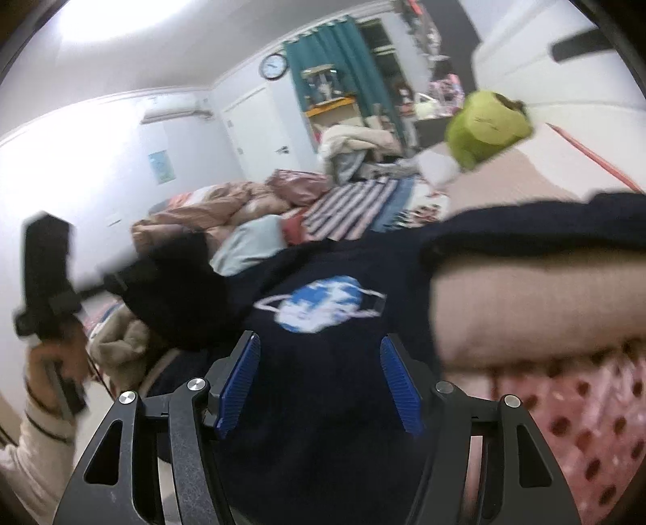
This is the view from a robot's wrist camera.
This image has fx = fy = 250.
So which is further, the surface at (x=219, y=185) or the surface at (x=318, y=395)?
The surface at (x=219, y=185)
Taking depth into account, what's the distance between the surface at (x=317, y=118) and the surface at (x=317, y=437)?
Roughly 3190 millimeters
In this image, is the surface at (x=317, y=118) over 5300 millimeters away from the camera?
No
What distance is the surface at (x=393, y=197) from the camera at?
Roughly 852 millimeters
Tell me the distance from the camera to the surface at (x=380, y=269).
Roughly 391 millimeters
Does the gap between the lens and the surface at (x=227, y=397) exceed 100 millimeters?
No
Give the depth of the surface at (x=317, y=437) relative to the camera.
Roughly 185 millimeters
